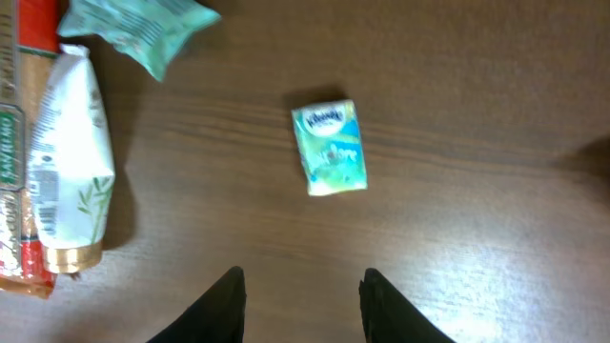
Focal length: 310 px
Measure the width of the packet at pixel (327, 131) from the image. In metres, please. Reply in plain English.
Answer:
The breadth of the packet at pixel (327, 131) is about 0.051 m.
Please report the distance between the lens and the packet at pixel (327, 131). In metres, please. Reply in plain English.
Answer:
Measured from the camera, the packet at pixel (327, 131) is 0.256 m away.
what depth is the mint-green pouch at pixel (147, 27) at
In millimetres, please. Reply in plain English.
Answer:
The distance from the camera to the mint-green pouch at pixel (147, 27) is 255 mm.
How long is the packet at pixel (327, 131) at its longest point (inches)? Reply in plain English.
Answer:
Physically, the packet at pixel (327, 131) is about 2.9 in in length.
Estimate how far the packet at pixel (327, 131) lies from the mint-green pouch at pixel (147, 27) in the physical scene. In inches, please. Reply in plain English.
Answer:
The estimated distance from the packet at pixel (327, 131) to the mint-green pouch at pixel (147, 27) is 6.8 in.
